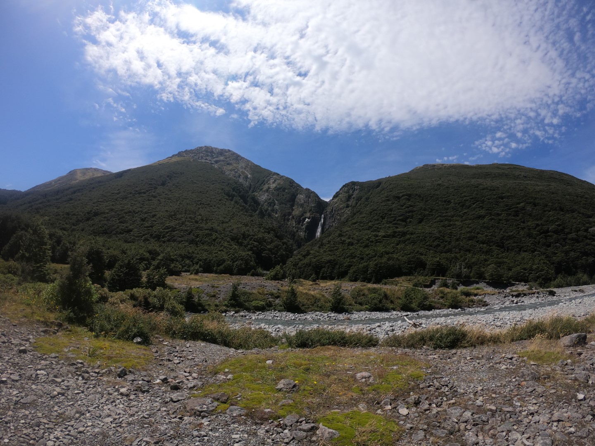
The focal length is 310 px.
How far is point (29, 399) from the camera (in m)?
6.176
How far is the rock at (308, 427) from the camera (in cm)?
628.5
